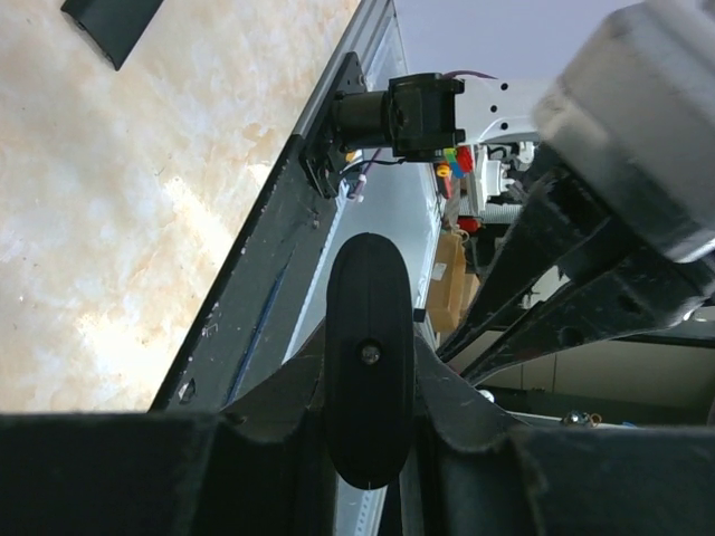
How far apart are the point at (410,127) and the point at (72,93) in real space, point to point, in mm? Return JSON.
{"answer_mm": 317}
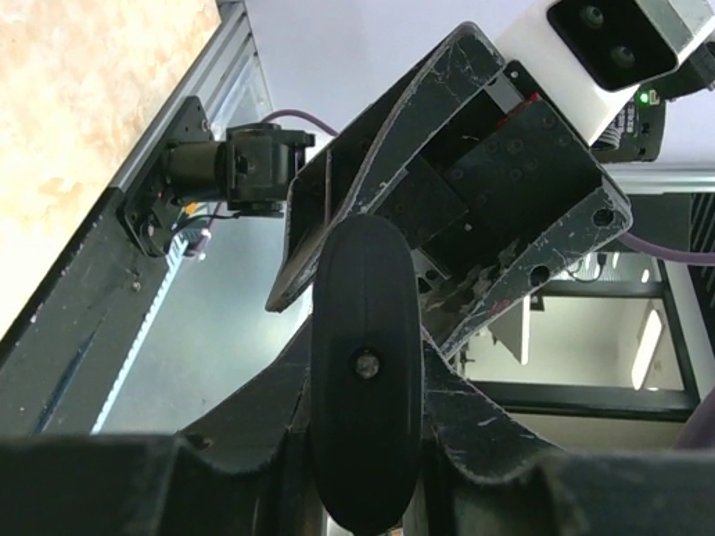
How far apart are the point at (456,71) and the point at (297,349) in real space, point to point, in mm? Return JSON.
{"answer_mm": 134}
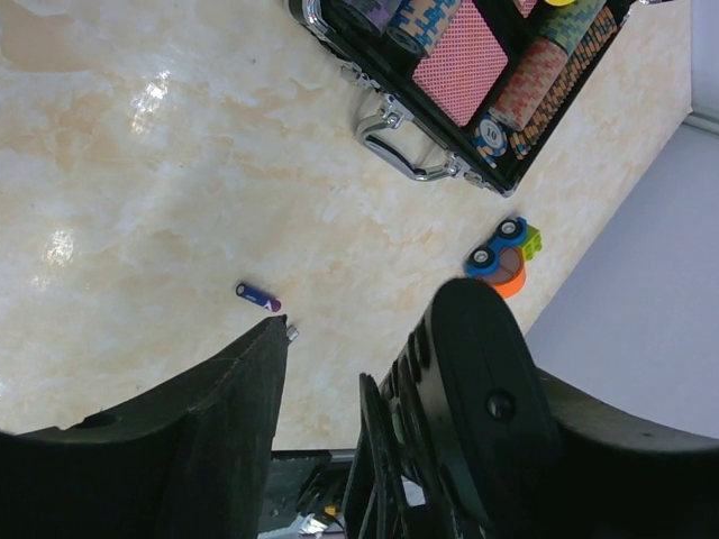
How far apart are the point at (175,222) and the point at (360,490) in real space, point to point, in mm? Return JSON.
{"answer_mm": 198}
